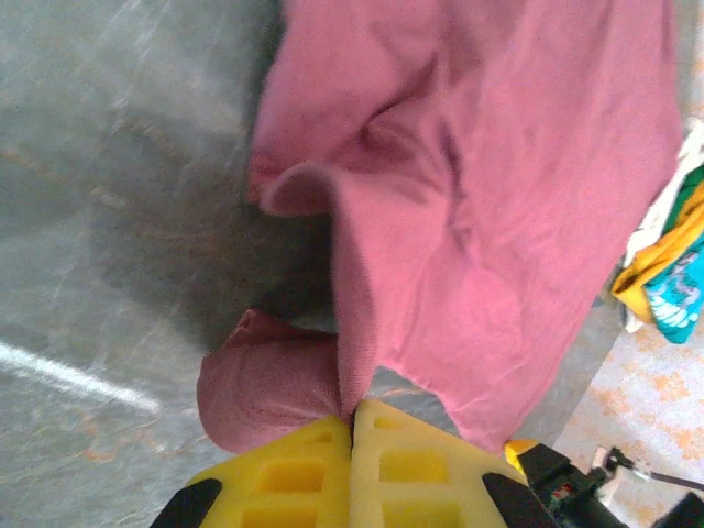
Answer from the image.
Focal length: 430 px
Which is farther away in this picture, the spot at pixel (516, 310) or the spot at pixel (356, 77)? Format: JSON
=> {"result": "spot at pixel (516, 310)"}
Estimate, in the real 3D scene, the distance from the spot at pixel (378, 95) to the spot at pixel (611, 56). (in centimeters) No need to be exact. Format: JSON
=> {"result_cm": 26}
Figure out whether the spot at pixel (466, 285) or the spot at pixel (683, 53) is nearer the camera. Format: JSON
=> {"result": "spot at pixel (466, 285)"}
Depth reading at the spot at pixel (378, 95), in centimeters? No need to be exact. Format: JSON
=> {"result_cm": 21}
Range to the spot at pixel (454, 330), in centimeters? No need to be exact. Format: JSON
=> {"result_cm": 34}
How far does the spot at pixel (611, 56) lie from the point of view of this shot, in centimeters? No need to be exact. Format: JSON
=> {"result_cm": 35}
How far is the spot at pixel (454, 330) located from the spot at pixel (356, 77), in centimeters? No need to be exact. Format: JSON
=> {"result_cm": 21}
